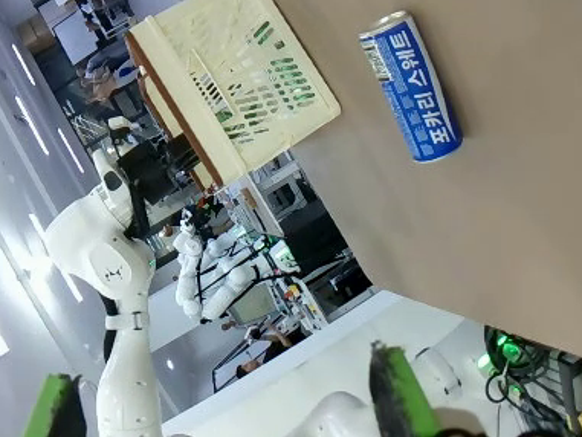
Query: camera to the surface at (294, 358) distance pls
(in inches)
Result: Depth: 81.5 in.
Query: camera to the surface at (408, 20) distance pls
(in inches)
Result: Depth: 17.8 in.
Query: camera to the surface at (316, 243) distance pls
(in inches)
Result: Depth: 141.5 in.
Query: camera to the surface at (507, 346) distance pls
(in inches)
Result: Depth: 35.4 in.
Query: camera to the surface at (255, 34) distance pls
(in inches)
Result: Depth: 28.7 in.
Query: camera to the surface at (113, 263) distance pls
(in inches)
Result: Depth: 31.5 in.
